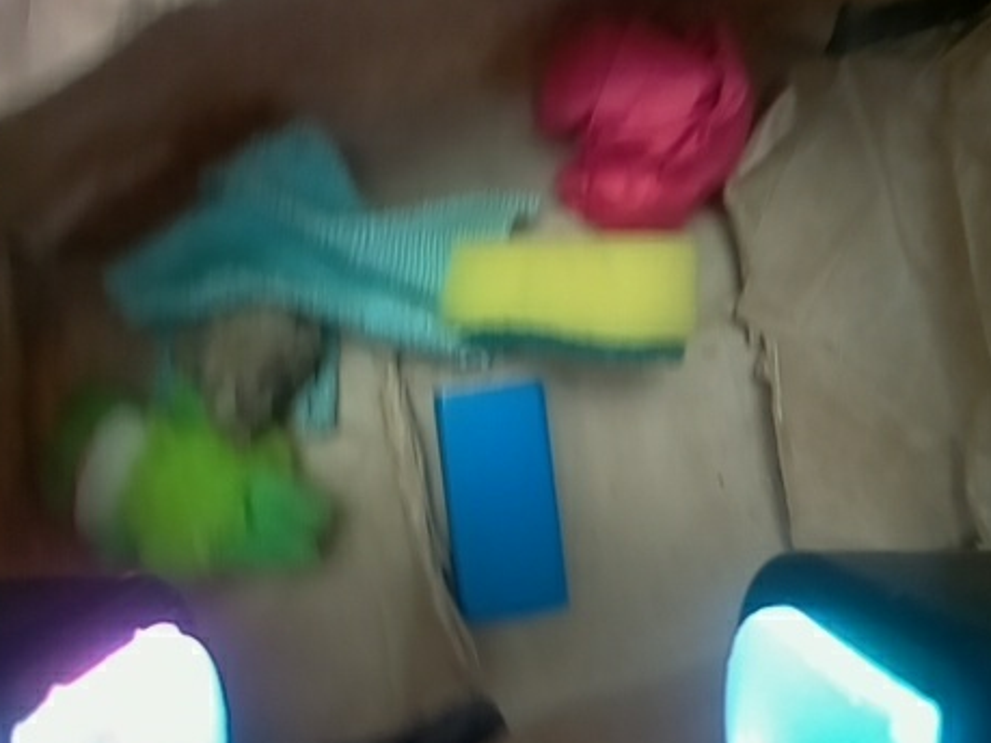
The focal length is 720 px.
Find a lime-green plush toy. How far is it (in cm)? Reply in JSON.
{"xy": [195, 480], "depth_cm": 17.6}
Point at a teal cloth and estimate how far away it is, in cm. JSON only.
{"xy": [303, 253], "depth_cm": 17.4}
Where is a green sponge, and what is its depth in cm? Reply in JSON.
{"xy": [573, 292], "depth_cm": 16.1}
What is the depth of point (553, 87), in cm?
17.1
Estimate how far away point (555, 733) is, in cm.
19.7
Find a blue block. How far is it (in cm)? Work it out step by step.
Position in the image: (504, 497)
Opposite edges: (490, 385), (513, 617)
Span in pixels = sqrt((513 - 490)**2 + (617 - 385)**2) = 233 px
Real span ~ 6.2 cm
Distance from the camera = focal length * real span / span in pixels = 720 * 6.2 / 233 = 19.2 cm
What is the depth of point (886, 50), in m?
0.19
